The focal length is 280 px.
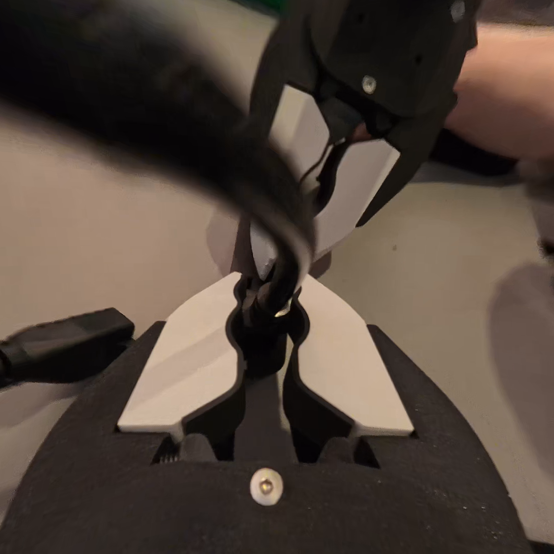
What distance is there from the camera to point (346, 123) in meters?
0.15

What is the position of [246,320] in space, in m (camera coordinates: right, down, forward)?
(-0.014, 0.019, 0.120)

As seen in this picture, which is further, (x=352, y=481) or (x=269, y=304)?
(x=269, y=304)

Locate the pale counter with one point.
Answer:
(47, 248)

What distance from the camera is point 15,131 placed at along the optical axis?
193 millimetres

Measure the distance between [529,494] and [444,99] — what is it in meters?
0.24

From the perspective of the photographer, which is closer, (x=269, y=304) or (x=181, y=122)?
(x=181, y=122)

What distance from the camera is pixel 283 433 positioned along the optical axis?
154 mm

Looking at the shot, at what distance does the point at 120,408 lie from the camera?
63 millimetres

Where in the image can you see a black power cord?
(282, 280)

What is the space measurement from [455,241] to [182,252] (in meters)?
0.24

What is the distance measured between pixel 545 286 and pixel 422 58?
0.823ft

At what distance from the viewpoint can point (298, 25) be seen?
12.0 cm

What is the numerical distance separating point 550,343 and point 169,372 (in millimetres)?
303

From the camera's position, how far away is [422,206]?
0.880ft

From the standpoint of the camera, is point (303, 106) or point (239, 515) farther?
point (303, 106)

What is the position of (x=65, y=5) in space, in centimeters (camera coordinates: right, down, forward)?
(-2.0, -2.6, 2.7)

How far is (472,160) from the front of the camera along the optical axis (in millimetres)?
303

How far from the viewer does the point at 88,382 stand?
14.1 cm
